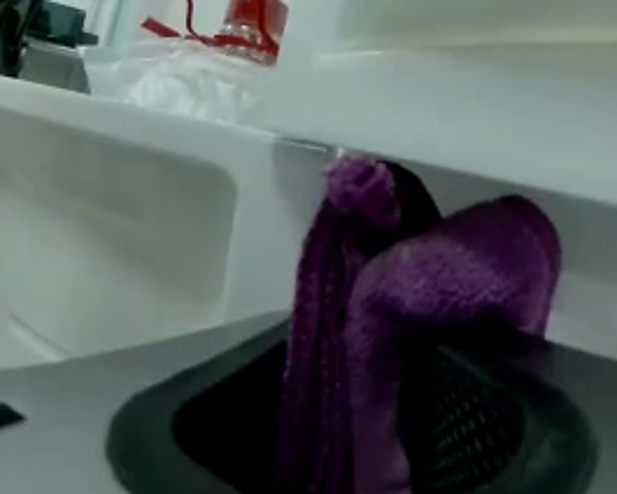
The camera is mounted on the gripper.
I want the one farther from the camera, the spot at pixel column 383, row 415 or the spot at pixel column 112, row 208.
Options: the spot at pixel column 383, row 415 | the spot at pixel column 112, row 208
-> the spot at pixel column 112, row 208
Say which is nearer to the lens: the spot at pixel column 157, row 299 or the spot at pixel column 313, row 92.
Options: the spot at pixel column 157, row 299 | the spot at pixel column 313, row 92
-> the spot at pixel column 313, row 92
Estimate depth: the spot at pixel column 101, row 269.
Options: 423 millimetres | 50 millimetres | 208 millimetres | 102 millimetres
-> 208 millimetres
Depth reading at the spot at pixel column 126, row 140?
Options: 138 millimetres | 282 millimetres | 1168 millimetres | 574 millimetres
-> 138 millimetres
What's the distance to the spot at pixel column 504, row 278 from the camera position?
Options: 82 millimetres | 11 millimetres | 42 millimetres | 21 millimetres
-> 82 millimetres
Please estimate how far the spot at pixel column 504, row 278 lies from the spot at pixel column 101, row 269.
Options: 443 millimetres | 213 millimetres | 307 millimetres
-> 213 millimetres
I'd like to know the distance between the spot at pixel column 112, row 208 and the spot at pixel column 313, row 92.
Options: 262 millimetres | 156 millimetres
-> 156 millimetres
